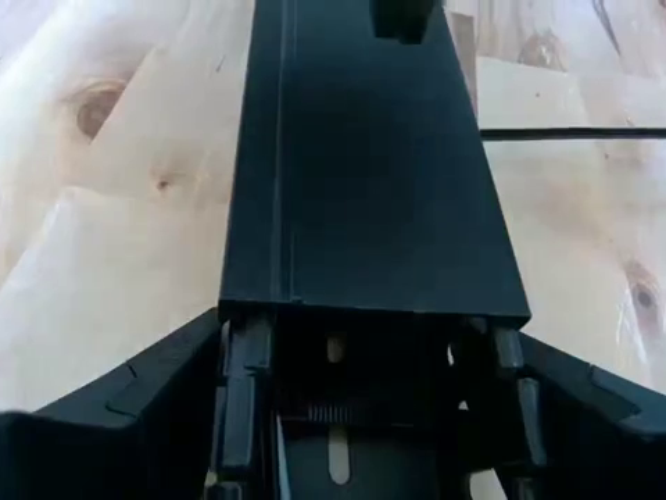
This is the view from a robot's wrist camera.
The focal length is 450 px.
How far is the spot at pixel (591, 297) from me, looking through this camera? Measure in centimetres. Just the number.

17.7

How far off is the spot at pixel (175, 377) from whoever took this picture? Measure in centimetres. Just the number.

6.9

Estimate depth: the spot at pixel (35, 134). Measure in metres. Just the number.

0.180

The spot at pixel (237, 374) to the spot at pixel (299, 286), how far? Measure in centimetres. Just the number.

1.9

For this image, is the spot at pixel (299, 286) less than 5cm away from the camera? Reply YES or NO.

NO

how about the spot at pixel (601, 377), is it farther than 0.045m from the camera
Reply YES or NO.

YES

